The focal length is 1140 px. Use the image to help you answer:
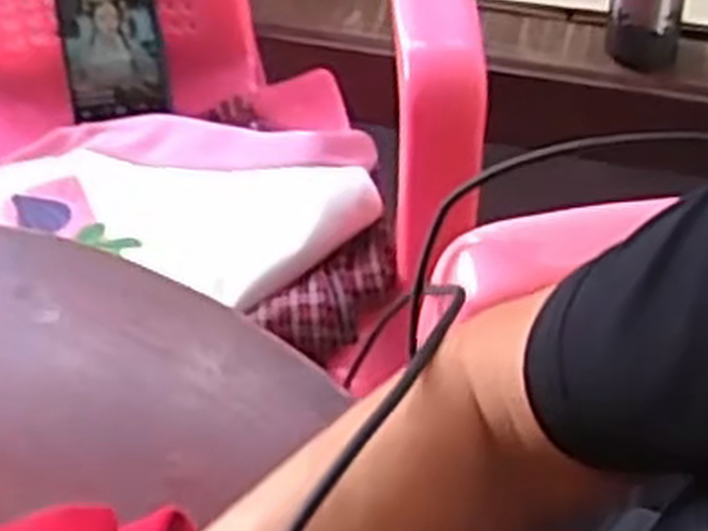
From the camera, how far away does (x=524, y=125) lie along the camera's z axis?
935 mm

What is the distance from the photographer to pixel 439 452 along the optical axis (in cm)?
37.1

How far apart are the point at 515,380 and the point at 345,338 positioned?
1.024ft

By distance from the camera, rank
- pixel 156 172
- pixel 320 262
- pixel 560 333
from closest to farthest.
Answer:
pixel 560 333 < pixel 320 262 < pixel 156 172

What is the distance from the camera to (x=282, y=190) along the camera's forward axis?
70.7 centimetres

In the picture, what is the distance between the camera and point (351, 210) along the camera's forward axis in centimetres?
69.2

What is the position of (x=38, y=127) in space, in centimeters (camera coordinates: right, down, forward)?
(-24.7, -10.9, 90.2)

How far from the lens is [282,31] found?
3.156ft

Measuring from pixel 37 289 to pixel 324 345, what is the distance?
179 millimetres

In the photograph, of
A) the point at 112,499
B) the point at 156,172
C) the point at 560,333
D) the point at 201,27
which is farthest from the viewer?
the point at 201,27

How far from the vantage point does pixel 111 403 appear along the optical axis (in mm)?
526

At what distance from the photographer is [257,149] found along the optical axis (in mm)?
751

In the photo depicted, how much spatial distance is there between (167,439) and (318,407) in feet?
0.225

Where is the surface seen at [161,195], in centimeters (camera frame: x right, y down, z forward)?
(-12.7, -4.6, 75.8)

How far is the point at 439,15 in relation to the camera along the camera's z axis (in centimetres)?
63.1

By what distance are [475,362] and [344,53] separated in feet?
2.012

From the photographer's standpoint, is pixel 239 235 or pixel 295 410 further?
pixel 239 235

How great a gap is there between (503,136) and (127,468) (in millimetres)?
525

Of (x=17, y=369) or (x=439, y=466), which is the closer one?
(x=439, y=466)

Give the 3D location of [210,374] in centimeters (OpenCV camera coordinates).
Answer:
(-6.5, 4.9, 52.3)

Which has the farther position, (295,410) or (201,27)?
(201,27)

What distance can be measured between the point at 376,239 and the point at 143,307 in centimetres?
19.6

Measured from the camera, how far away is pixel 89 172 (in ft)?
2.584
